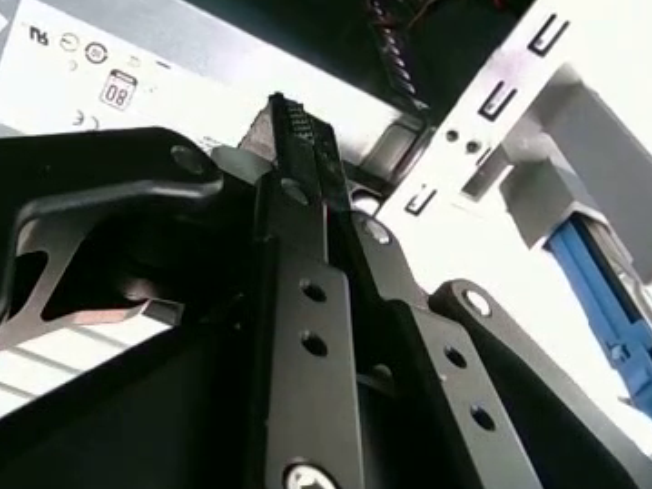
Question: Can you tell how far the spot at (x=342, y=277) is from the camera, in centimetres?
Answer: Depth: 10.0 centimetres.

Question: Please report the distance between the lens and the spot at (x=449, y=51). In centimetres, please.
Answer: Looks like 23.5 centimetres.

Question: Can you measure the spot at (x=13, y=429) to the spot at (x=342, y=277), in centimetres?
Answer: Around 4.9 centimetres.

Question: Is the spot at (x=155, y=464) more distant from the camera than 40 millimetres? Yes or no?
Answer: yes

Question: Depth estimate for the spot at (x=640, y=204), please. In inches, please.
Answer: It's roughly 12.2 inches from the lens.

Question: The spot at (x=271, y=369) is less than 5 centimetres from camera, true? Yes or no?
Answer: no

